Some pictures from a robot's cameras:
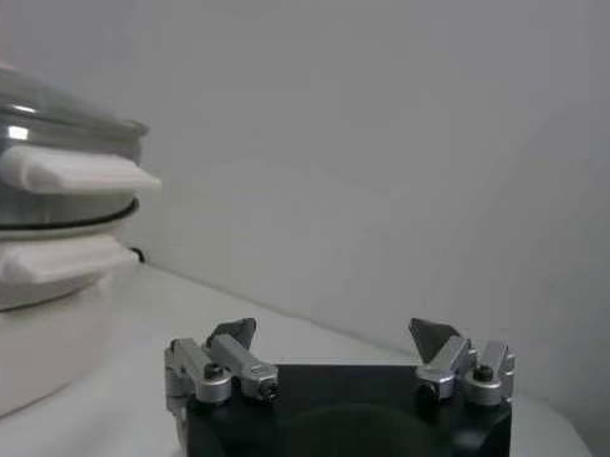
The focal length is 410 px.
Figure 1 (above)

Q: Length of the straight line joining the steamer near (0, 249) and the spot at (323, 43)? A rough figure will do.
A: I get 45 centimeters.
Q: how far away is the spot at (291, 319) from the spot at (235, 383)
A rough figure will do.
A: Roughly 44 centimeters.
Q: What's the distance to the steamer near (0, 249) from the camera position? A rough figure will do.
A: 24 centimeters from the camera.
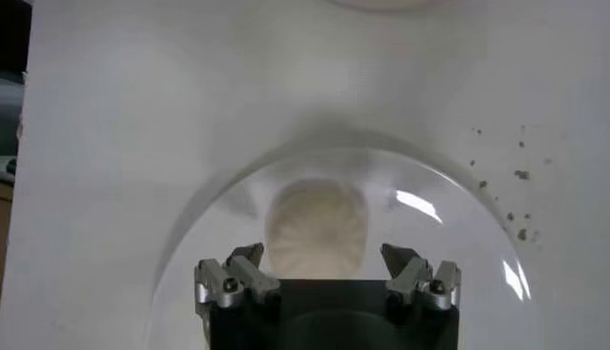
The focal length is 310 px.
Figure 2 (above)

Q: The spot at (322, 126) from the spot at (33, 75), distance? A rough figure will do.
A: About 25 centimeters, straight-line.
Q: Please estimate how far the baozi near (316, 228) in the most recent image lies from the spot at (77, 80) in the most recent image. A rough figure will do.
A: approx 24 centimeters
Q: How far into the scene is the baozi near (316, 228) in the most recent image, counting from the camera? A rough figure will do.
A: Roughly 26 centimeters from the viewpoint.
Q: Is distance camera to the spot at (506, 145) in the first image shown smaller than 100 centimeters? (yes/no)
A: yes
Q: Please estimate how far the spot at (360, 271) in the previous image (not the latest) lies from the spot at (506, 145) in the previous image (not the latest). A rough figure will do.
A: About 24 centimeters, straight-line.
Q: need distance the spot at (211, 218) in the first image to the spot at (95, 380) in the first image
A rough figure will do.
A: Just about 29 centimeters.
